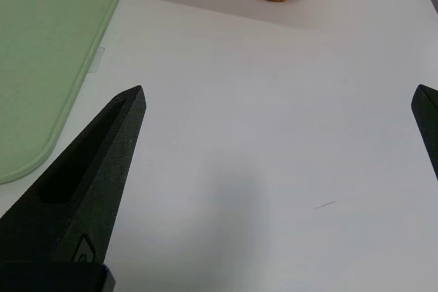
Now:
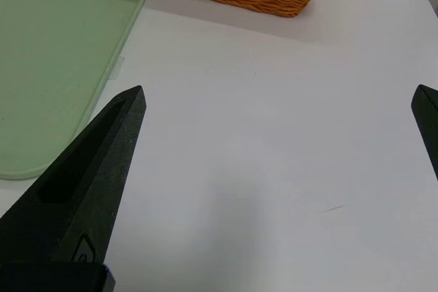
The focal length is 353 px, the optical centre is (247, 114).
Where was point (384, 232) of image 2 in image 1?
[378, 227]
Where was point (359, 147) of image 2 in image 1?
[352, 138]
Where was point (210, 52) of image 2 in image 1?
[196, 41]
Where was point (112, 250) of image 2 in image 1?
hidden
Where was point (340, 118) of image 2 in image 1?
[333, 108]
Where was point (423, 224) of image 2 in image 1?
[417, 218]
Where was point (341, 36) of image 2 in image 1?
[332, 21]
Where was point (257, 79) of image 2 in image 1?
[246, 69]
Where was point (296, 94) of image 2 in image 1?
[286, 84]
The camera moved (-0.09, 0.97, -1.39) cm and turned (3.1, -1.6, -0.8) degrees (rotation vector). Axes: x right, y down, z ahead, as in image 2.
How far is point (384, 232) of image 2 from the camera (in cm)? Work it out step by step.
Same point in image 1: (378, 227)
Lens distortion: small
Without the rotation = (378, 227) rotated by (-3.1, 1.6, 0.8) degrees = (390, 252)
Shift in y = 252 − 232 = 20 px
Pixels from centre = 252 − 114 = 138 px
Depth = (focal length × move down − pixels from centre × move ahead) ÷ shift = (353 × 0.97 − 138 × (-1.39)) ÷ 20 = (342.41 − (-191.82)) ÷ 20 = 534.23 ÷ 20 = 26.7 cm
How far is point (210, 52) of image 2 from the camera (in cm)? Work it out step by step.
Same point in image 1: (196, 41)
Lens distortion: small
Without the rotation = (196, 41) rotated by (-3.1, 1.6, 0.8) degrees = (207, 60)
Shift in y = 60 − 52 = 8 px, too small to triangulate
Depth ≈ 36.4 cm
